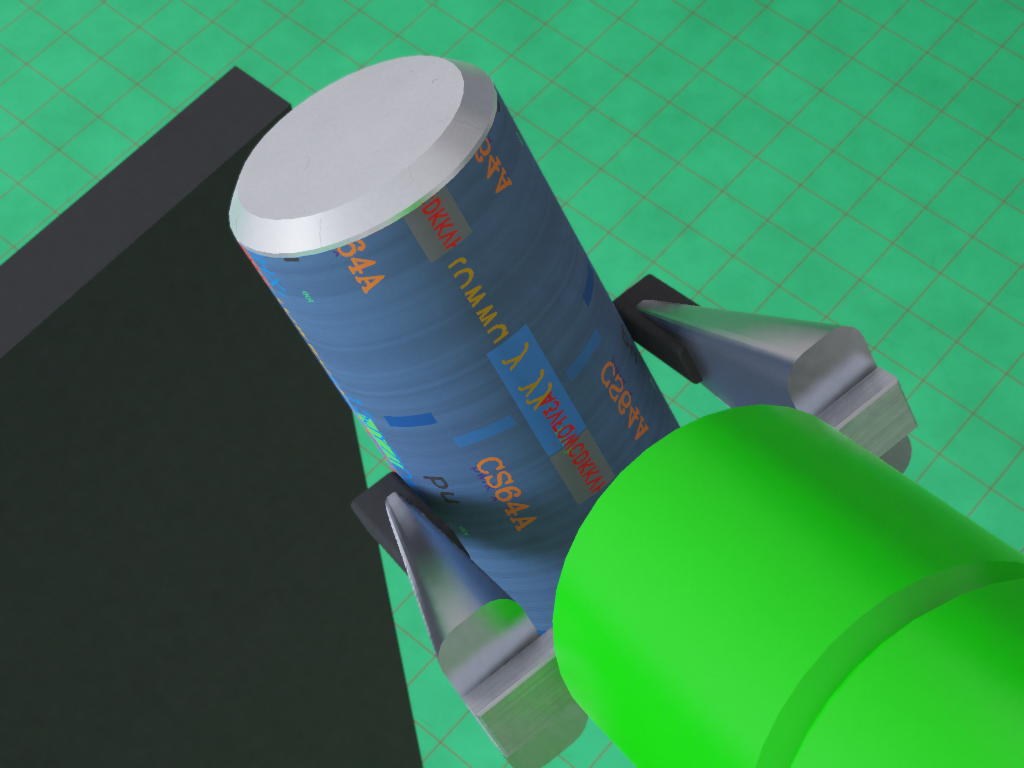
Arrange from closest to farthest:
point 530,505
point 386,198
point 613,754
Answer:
point 386,198, point 530,505, point 613,754

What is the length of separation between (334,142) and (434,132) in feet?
0.074

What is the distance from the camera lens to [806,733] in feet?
0.811

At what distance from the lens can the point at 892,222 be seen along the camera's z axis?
1527 millimetres

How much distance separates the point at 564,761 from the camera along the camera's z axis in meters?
1.304

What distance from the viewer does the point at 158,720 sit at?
63.3 centimetres

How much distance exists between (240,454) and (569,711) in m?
0.268

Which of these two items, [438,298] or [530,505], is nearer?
[438,298]

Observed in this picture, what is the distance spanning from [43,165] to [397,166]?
1.326m

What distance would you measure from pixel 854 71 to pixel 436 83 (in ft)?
4.361

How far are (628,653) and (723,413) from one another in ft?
0.140

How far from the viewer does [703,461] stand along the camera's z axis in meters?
0.285

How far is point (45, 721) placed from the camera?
1.863 ft

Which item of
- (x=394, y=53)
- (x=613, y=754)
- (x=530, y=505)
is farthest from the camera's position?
(x=394, y=53)

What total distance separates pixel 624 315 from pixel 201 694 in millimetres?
332

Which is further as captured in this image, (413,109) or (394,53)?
(394,53)

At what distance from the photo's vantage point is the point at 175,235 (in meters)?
0.472

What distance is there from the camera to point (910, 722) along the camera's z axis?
9.11 inches

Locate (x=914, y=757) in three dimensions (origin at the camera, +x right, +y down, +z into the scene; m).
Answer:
(0.049, 0.045, 0.228)

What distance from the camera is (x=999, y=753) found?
0.728 ft

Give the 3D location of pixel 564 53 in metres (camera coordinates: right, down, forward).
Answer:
(0.045, -0.284, 1.626)

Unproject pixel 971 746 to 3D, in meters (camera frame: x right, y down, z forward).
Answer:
(0.055, 0.043, 0.225)

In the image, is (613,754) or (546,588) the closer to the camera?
(546,588)
